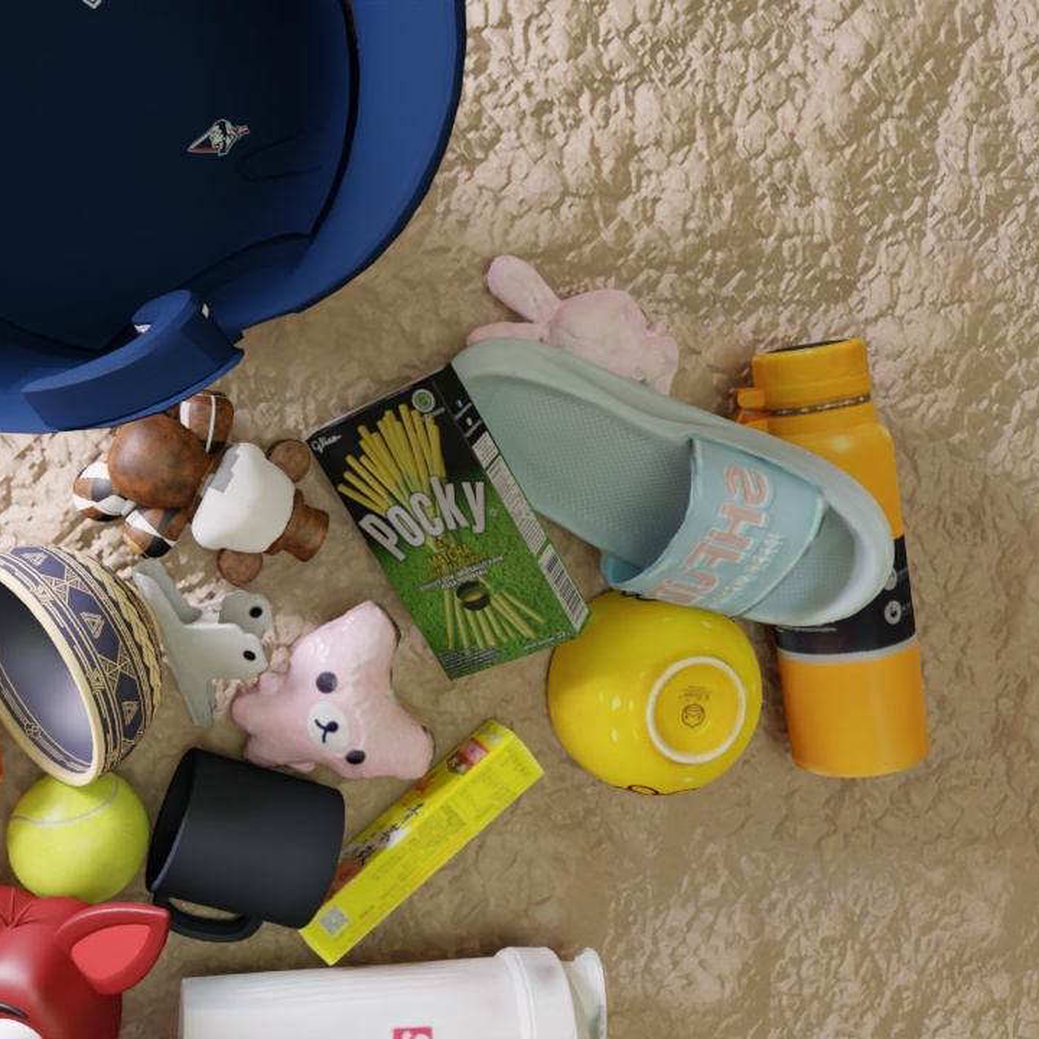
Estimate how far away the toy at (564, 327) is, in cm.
69.1
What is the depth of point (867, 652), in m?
0.688
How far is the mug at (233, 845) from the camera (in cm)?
65.8
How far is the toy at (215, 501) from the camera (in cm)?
63.9
